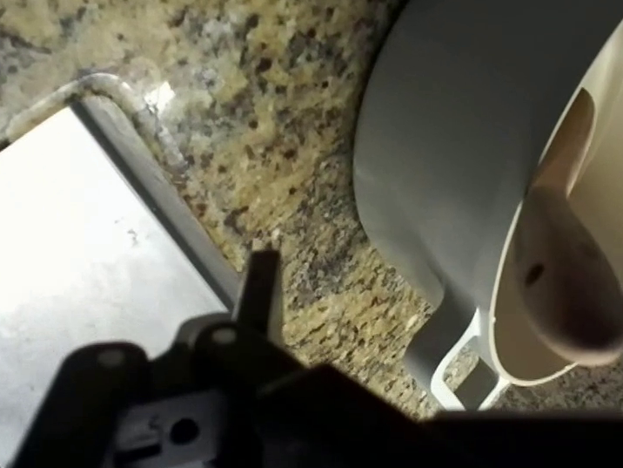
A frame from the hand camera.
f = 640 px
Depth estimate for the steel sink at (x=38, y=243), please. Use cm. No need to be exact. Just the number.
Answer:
41
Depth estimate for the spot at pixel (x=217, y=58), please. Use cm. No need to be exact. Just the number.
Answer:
25
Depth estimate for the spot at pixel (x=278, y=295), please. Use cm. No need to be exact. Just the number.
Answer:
15
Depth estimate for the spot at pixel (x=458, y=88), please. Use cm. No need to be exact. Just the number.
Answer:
25
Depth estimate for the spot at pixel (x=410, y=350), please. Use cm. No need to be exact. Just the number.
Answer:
28
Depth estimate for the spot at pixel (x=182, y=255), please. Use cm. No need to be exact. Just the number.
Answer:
49
